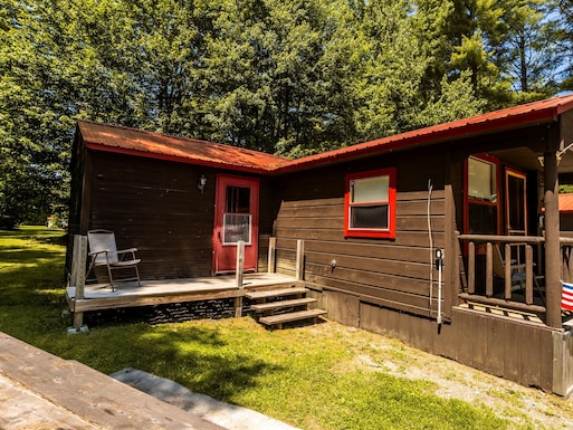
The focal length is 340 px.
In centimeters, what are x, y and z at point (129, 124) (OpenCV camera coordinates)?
(-635, -370, 1417)

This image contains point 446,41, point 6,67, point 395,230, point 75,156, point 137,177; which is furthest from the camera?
point 446,41

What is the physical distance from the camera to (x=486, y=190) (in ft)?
17.5

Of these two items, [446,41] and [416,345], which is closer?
[416,345]

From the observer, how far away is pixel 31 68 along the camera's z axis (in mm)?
12858

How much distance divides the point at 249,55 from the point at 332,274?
11685 mm

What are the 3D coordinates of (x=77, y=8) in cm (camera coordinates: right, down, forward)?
(-810, -809, 1364)

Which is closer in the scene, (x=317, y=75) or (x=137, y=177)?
(x=137, y=177)

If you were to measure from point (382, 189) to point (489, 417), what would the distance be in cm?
332

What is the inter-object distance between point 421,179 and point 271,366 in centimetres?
322

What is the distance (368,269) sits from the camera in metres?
5.48

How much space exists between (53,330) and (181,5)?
51.5ft

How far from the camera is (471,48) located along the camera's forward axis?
569 inches

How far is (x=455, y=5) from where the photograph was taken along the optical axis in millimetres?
15448

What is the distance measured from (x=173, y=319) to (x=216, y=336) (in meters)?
1.03

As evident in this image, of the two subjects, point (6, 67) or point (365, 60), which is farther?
point (365, 60)

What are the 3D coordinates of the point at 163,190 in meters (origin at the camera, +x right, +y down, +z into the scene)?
(-2.27, -0.47, 6.50)

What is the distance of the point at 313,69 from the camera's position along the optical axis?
14.4 m

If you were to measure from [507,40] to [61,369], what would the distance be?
22.1 m

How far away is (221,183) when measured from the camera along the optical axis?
23.5ft

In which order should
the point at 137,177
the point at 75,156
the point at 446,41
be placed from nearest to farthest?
the point at 137,177
the point at 75,156
the point at 446,41

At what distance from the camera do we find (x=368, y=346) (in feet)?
15.4

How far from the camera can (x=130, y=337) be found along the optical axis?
4.63 metres
